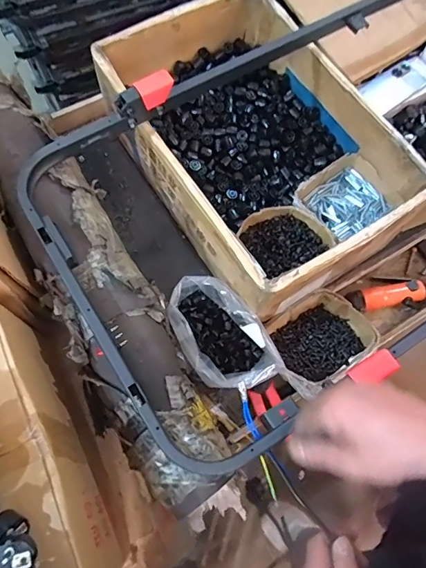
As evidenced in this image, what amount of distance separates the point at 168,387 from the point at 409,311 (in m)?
0.52

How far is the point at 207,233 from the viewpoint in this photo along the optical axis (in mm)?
660

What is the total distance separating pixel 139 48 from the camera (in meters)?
0.77

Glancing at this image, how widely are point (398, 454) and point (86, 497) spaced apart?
0.35m

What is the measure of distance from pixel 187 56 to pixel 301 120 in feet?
0.86

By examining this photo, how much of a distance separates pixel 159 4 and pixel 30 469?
154.7 cm

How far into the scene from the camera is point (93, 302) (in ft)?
1.84

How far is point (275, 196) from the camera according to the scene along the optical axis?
31.94 inches

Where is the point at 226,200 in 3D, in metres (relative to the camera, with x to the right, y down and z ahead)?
(0.025, -0.154, 0.810)

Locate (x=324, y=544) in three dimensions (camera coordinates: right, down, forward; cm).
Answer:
(11.9, 27.7, 46.5)

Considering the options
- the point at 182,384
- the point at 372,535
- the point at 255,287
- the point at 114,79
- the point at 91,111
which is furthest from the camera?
the point at 372,535

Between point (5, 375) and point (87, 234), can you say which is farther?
point (87, 234)

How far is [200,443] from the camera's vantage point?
0.51m

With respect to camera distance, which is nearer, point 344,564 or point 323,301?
point 344,564

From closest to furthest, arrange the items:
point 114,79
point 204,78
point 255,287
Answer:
point 255,287 < point 114,79 < point 204,78

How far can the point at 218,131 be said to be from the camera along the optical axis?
0.84 metres

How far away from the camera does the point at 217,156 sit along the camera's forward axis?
2.755 feet

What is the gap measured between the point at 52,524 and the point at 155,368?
19.5 cm

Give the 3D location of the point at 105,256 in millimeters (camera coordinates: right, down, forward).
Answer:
(-145, -37, 591)

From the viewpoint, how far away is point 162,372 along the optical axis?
0.54 meters

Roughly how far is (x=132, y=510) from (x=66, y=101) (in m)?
1.37

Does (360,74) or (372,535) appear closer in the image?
(360,74)

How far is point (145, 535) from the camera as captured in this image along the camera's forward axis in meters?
0.65
